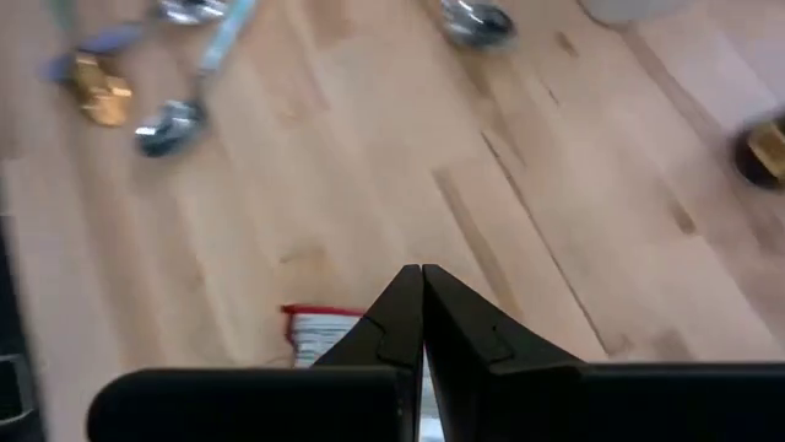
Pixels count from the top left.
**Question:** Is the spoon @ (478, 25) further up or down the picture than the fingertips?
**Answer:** Up

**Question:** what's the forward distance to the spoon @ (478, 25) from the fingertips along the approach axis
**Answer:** ~8.1 in

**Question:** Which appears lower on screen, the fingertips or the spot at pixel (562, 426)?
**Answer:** The spot at pixel (562, 426)

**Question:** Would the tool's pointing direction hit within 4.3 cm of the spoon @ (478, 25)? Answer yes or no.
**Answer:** No

